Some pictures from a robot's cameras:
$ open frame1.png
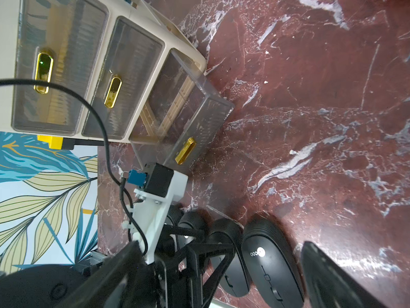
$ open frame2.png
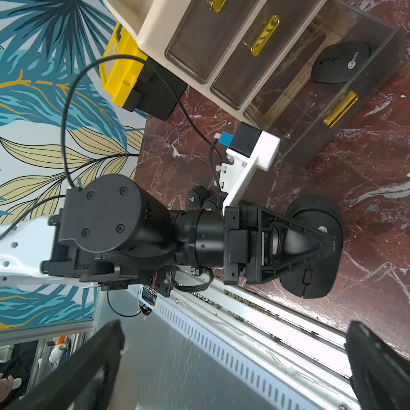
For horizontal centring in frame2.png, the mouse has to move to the left.
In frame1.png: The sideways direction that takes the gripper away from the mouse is left.
